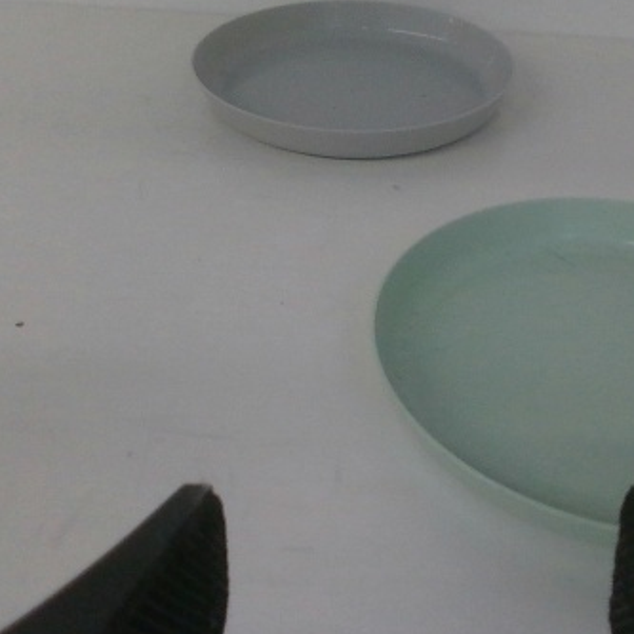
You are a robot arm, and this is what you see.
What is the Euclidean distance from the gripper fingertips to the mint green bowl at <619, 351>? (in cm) approx. 24.0cm
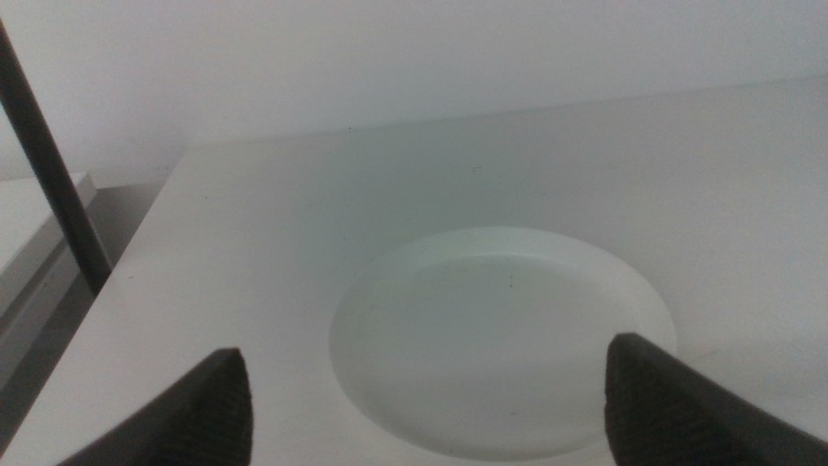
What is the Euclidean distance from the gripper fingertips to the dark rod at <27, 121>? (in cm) approx. 36.3cm
